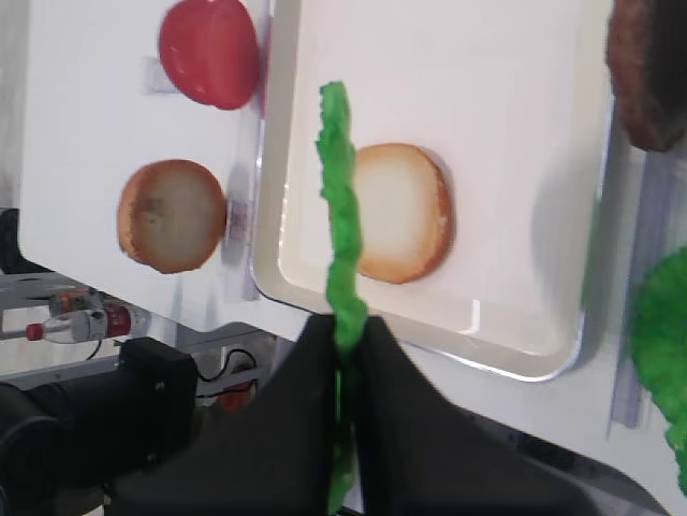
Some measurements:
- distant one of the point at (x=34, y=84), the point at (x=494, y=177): The point at (x=34, y=84)
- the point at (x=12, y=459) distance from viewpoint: 37 centimetres
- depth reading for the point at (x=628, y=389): 29 centimetres
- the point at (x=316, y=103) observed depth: 42 centimetres
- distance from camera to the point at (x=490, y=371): 31 centimetres
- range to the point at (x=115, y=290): 59 centimetres
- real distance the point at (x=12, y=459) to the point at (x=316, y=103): 34 centimetres
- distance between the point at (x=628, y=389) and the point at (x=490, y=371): 7 centimetres
